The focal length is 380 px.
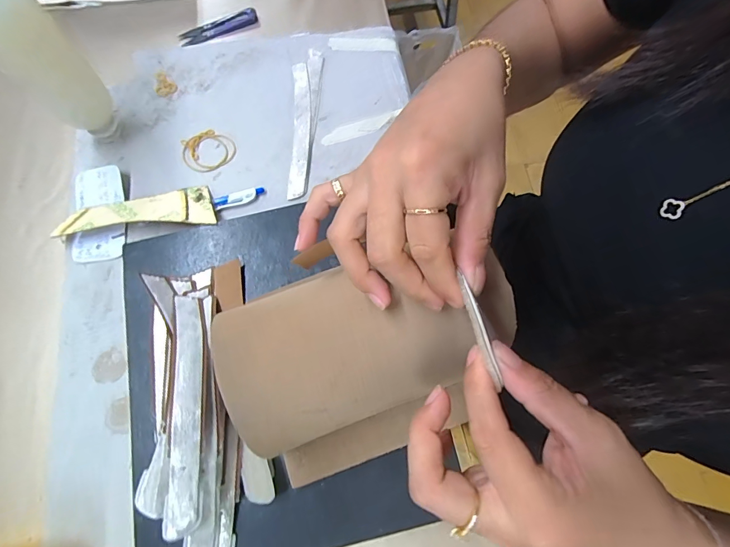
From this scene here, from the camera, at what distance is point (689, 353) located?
16.6 cm

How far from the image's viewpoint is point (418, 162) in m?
0.169

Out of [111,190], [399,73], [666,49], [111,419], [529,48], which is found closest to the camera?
[666,49]

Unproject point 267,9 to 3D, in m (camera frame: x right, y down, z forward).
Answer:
(-0.126, -0.342, 0.487)

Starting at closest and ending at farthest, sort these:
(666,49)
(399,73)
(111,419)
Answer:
(666,49), (111,419), (399,73)

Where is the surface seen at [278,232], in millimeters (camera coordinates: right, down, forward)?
(-86, -41, 375)

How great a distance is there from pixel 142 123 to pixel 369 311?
386 millimetres

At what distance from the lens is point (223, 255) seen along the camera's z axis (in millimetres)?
367

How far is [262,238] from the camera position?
14.66 inches

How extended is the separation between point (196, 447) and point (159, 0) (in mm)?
570

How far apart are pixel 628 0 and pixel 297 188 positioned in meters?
0.307

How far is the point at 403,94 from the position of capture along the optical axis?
17.71 inches

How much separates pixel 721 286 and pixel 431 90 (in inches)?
6.38

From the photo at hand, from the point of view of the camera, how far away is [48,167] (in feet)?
1.359

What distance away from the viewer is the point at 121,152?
0.422 metres

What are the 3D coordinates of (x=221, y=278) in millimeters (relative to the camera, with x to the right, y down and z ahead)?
(-134, 4, 351)

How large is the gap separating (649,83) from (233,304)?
33.2cm

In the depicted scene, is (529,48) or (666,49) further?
(529,48)

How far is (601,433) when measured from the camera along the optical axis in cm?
16.3

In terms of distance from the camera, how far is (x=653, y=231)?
0.189 metres

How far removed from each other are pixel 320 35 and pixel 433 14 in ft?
3.742

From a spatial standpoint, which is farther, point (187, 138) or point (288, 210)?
point (187, 138)

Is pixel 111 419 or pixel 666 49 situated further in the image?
pixel 111 419
